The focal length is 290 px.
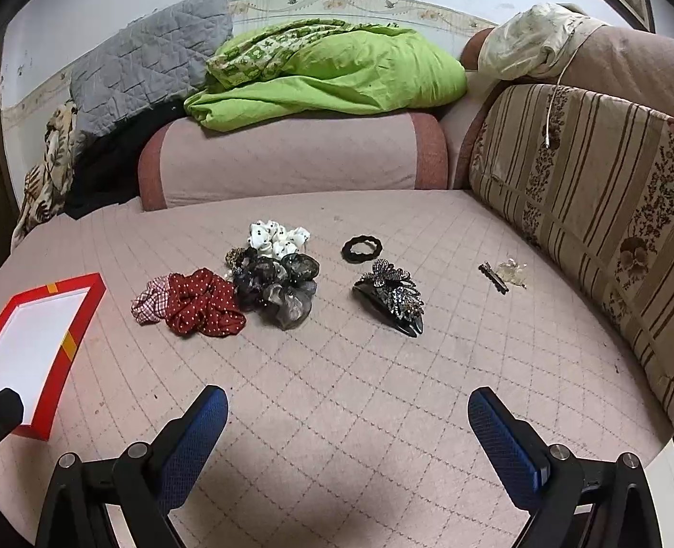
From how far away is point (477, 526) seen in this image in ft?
0.438

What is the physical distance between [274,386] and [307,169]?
529 mm

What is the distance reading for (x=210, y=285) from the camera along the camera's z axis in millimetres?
311

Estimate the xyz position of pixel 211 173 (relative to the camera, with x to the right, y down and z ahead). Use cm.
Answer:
(-29.5, -24.3, 62.3)

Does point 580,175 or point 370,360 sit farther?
point 580,175

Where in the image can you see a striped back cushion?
(616, 203)

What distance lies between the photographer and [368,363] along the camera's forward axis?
26.9 cm

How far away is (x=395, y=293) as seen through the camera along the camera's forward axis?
0.983ft

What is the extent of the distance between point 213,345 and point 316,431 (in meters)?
0.148

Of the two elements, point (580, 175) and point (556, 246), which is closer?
point (580, 175)

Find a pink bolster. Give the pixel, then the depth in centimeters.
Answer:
[295,155], 63.4 centimeters

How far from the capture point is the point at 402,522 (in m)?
0.146

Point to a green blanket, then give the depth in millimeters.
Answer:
(333,79), 583 millimeters

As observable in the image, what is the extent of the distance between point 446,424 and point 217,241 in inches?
16.65

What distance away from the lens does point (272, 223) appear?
41.7 cm

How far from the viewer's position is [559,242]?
398 mm

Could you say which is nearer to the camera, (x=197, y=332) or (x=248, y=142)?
(x=197, y=332)

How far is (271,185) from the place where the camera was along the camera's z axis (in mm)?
657

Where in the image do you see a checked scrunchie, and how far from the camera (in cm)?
(147,303), 29.8 cm

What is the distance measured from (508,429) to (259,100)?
2.333 ft

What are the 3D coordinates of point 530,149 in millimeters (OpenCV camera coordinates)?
(377, -259, 453)
